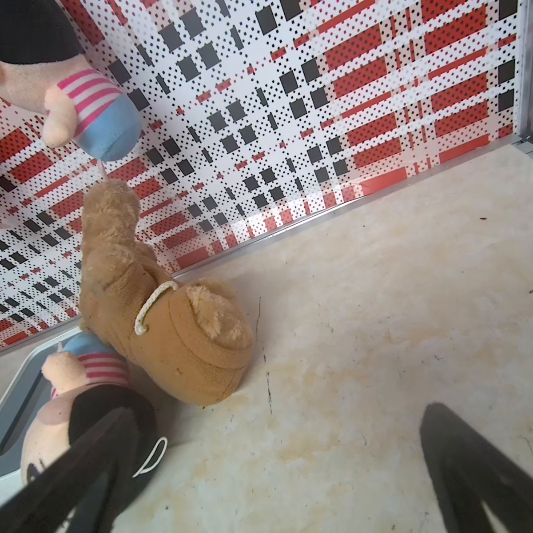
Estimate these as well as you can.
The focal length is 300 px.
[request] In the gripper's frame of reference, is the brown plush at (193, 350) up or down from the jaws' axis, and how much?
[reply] The gripper should go 9.4 cm down.
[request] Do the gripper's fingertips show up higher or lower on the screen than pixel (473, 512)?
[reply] In the picture, the gripper's fingertips appear higher than pixel (473, 512).
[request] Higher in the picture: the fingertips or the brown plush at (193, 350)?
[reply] In the picture, the brown plush at (193, 350) appears higher than the fingertips.
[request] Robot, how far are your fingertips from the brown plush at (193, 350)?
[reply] My estimate: 18.3 cm.
